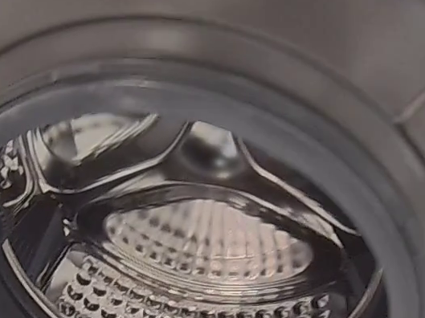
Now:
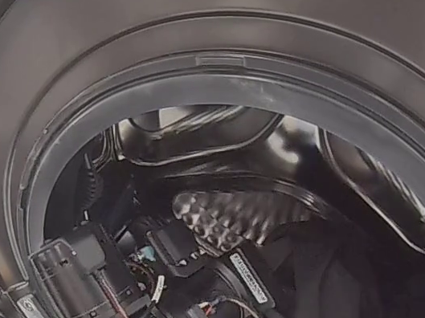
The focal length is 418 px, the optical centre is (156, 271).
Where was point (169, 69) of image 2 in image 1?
[29, 89]
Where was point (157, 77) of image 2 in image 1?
[20, 100]
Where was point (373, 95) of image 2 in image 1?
[232, 77]
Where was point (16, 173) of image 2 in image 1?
out of view
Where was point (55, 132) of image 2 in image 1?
out of view
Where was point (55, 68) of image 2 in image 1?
out of view
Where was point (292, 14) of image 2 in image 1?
[135, 11]
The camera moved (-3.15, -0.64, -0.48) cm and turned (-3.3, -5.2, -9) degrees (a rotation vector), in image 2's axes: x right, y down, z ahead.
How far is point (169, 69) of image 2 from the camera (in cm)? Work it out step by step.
Match in image 1: (29, 89)
Lens distortion: too large to triangulate
Depth by eye ≈ 17.5 cm
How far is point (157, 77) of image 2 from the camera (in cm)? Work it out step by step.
Match in image 1: (20, 100)
Lens distortion: too large to triangulate
Depth by eye ≈ 18.0 cm
